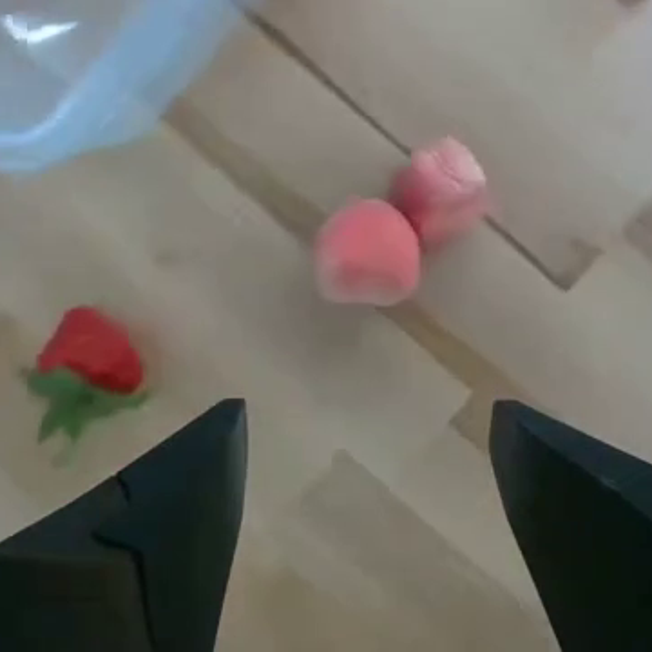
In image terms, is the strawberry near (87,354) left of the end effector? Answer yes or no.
Yes.
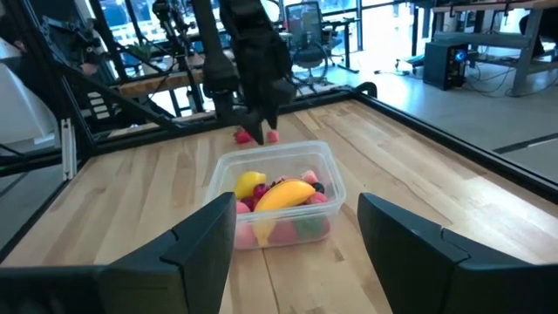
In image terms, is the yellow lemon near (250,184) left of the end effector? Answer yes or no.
Yes.
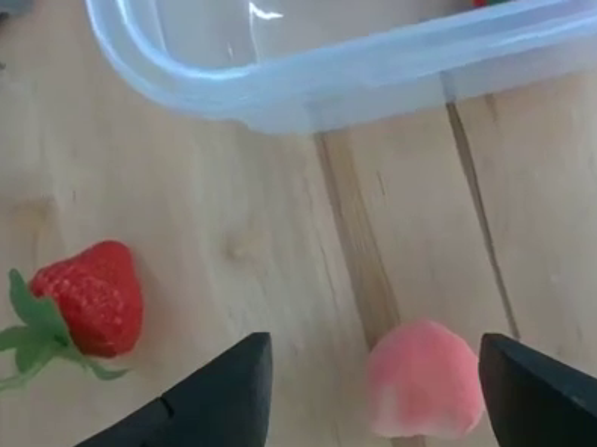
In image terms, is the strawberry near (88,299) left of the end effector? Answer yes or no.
Yes.
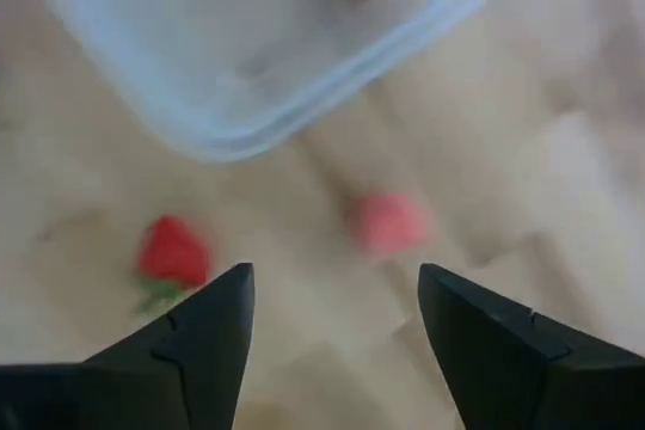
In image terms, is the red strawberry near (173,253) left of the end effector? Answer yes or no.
Yes.
